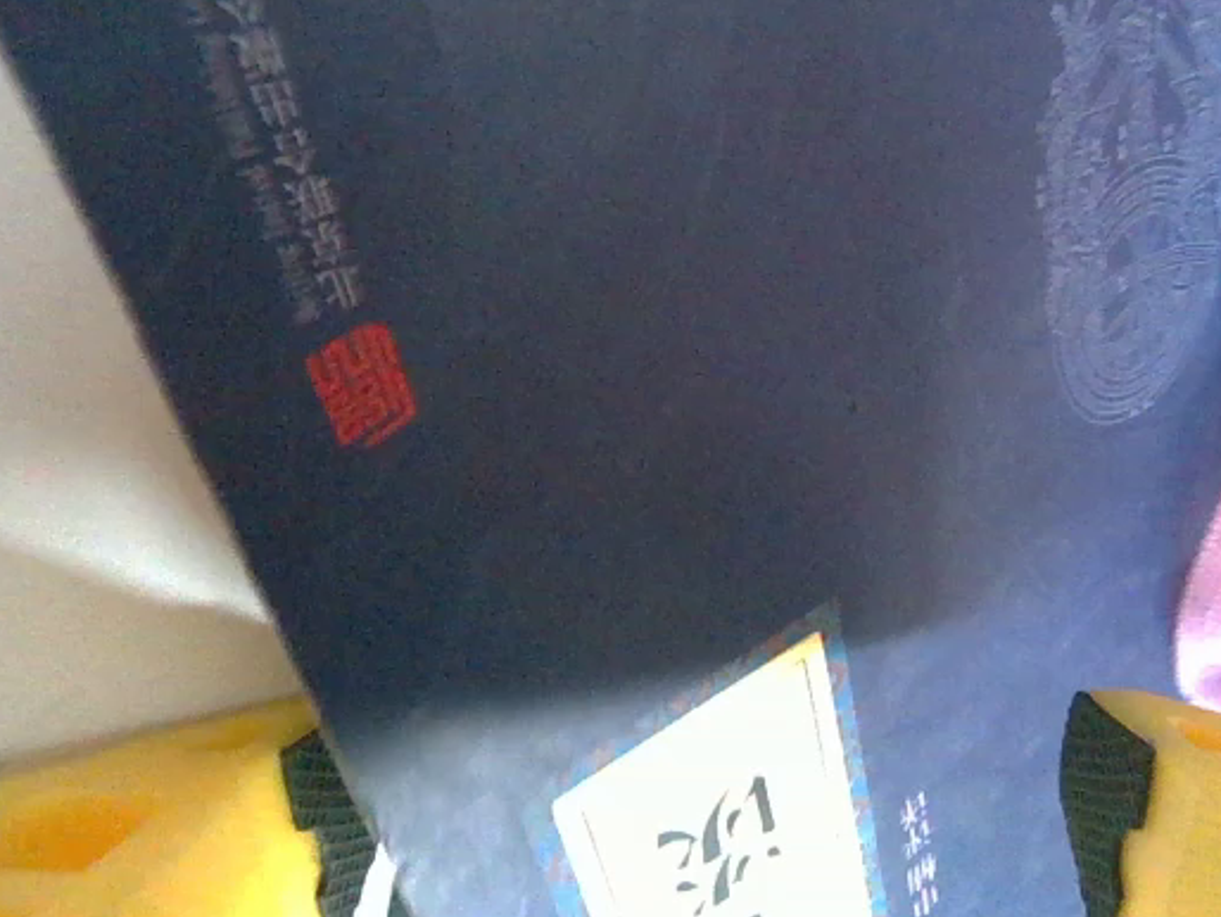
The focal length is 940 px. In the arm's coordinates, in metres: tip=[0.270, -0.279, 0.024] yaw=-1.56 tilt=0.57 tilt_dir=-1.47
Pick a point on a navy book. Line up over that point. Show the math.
Navy book: at (661, 295)
Going straight down, the gripper lands at: (708, 721)
Offset right in the picture ≈ -0.003 m
Offset up in the picture ≈ 0.044 m
Picture right, in the arm's axes = (cos(yaw), sin(yaw)) = (cos(-1.56), sin(-1.56)) = (0.011, -1.000)
Picture up, in the arm's axes = (-sin(yaw), cos(yaw)) = (1.000, 0.011)
Move = offset right × picture right + offset up × picture up = -0.003 × (0.011, -1.000) + 0.044 × (1.000, 0.011) = (0.044, 0.003) m
Target = tip + move = (0.270, -0.279) + (0.044, 0.003) = (0.314, -0.276) m
Length of the move = √(0.044² + 0.003²) = 0.044 m
Already lined up (within 0.02 m)? 0.044 ≥ 0.02, so no
